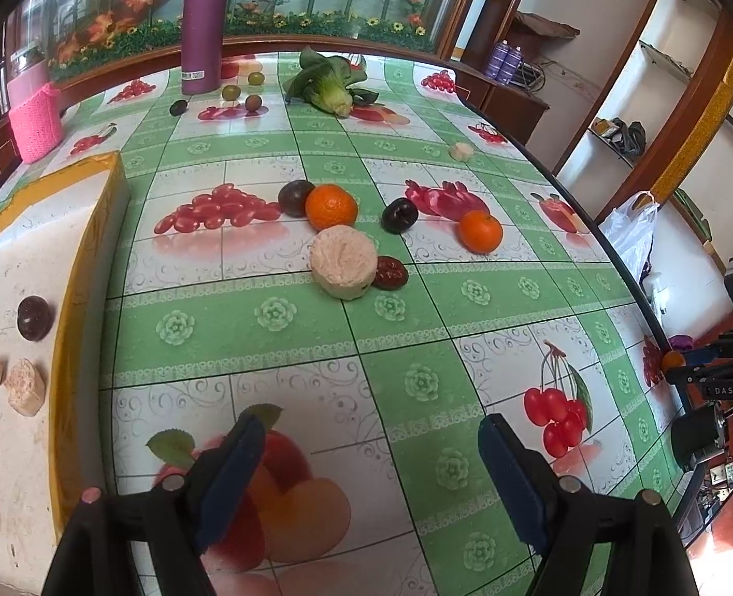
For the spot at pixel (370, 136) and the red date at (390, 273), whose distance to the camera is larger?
The spot at pixel (370, 136).

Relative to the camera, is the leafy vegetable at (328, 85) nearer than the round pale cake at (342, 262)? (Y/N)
N.

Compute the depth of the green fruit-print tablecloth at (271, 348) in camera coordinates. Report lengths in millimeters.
156 millimeters.

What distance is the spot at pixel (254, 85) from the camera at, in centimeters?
38.9 centimeters.

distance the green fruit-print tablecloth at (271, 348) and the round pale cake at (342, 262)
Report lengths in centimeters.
5.6 centimeters.

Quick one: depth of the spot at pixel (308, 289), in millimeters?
182 millimeters.

